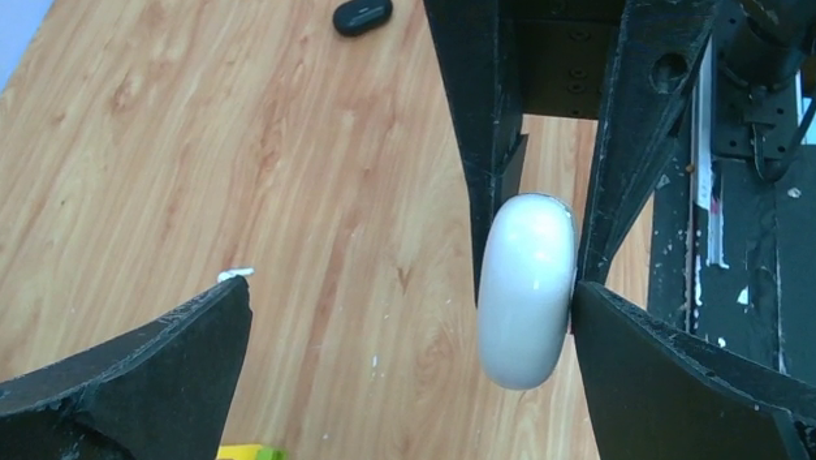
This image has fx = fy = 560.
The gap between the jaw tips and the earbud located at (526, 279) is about 3 cm.
